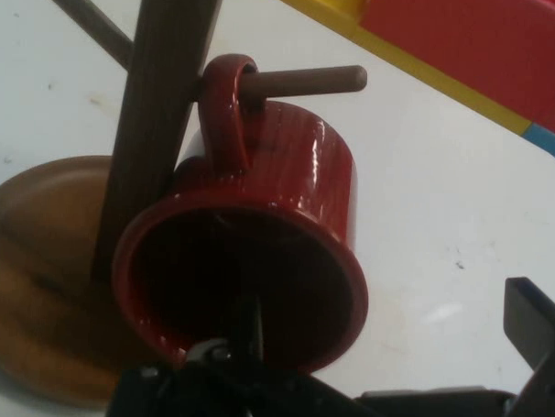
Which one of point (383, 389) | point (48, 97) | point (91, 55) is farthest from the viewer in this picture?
point (91, 55)

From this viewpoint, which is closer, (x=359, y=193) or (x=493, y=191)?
(x=359, y=193)

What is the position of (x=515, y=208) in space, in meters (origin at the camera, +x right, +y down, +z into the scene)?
(0.204, 0.000, 0.476)

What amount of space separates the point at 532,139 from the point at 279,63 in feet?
1.593

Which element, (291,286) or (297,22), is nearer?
(291,286)

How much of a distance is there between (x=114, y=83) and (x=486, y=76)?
1.855 ft

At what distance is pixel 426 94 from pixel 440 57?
0.270m

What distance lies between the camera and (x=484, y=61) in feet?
2.535

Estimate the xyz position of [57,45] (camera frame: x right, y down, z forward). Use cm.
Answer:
(-16.4, -12.2, 41.8)

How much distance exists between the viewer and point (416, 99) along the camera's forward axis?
1.779ft

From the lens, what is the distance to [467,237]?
0.430 meters

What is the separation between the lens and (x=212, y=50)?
48.0 centimetres

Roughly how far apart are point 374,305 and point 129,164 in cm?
19.6

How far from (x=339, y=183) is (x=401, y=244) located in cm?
18.8

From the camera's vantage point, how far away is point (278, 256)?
282mm

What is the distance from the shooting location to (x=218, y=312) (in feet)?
0.885

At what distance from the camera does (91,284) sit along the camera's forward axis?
0.922 ft

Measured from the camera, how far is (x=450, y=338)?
0.357m

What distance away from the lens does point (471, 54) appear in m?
0.774

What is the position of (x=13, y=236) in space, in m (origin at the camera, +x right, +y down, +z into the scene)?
(-0.132, 0.014, 0.281)

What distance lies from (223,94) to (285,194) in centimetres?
4.3

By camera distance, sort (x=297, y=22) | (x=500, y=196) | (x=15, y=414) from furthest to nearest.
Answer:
(x=297, y=22)
(x=500, y=196)
(x=15, y=414)

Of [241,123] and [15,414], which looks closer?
[241,123]
